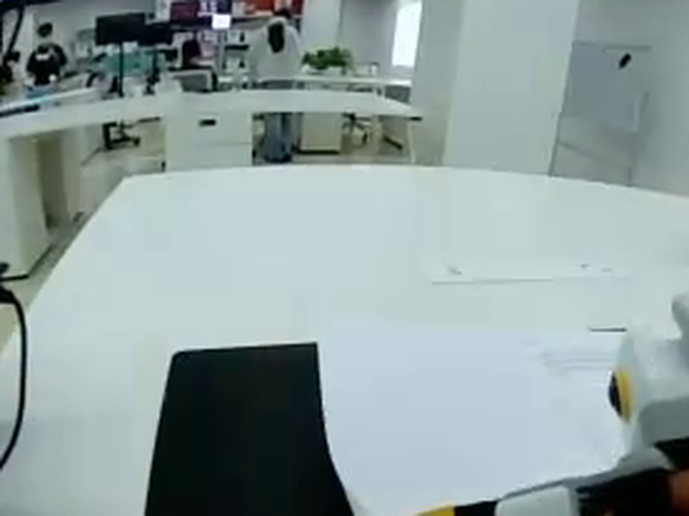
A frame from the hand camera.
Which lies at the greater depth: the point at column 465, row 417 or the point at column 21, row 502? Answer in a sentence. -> I'd go with the point at column 465, row 417.
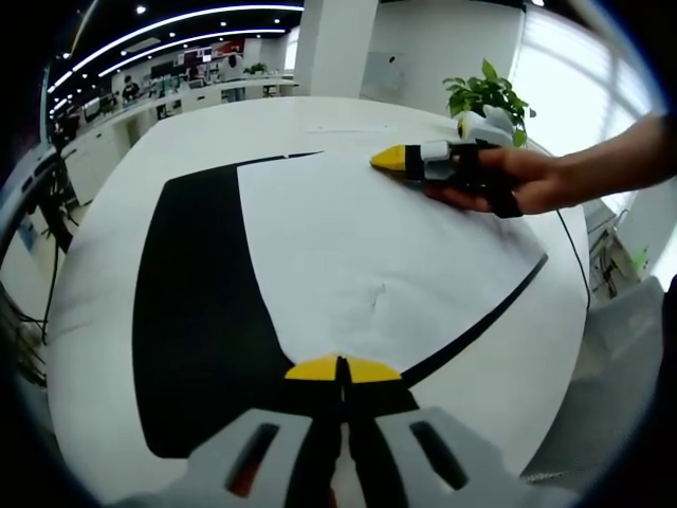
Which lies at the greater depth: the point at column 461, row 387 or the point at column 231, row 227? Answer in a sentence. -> I'd go with the point at column 231, row 227.
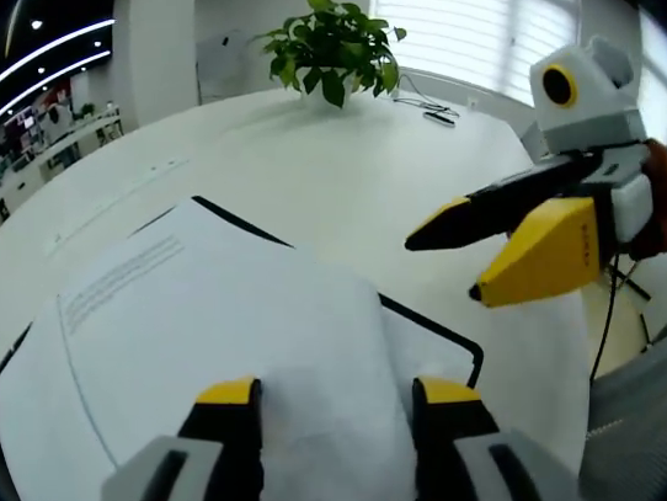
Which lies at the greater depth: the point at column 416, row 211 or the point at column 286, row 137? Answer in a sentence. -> I'd go with the point at column 286, row 137.
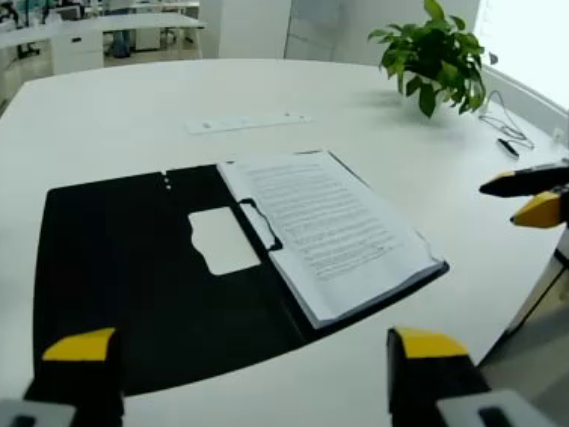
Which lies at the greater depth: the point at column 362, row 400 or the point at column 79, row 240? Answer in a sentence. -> I'd go with the point at column 79, row 240.
